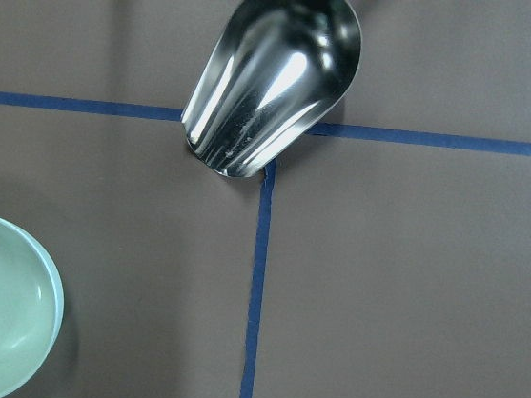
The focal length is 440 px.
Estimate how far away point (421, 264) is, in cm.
35.0
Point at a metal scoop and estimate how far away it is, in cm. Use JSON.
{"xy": [274, 81], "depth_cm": 32.0}
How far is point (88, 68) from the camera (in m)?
0.351
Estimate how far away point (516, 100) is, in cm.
34.3
